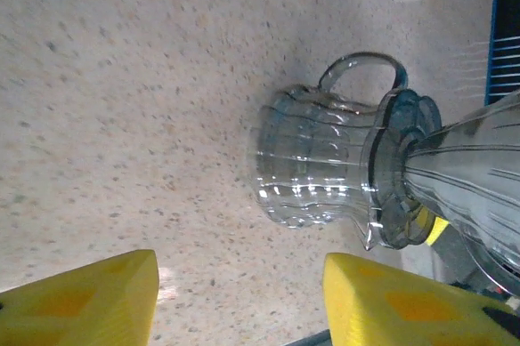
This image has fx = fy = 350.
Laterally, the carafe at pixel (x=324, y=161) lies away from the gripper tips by five centimetres right.
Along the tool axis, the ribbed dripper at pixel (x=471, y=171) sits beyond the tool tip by six centimetres.
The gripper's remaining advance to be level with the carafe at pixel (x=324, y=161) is eleven centimetres.
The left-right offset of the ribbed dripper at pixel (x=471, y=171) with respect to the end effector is ten centimetres right.
